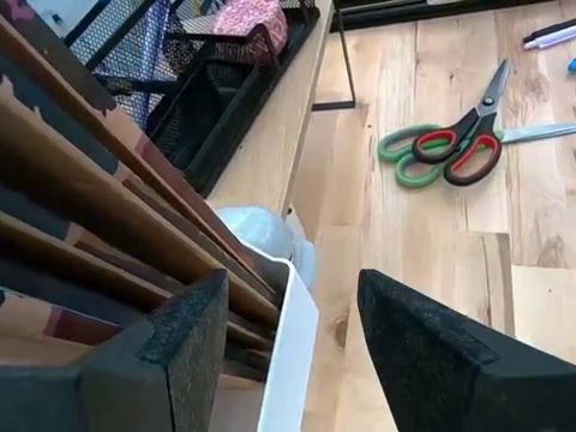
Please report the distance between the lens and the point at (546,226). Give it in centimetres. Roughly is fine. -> Its depth is about 36 cm.
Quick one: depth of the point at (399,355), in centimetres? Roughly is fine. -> Roughly 8 cm.
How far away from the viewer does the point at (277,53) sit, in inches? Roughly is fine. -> Around 13 in.
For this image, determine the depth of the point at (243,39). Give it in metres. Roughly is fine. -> I'd say 0.30 m.
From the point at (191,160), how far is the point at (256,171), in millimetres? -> Around 50 mm.
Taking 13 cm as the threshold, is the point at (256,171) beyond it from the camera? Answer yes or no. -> Yes
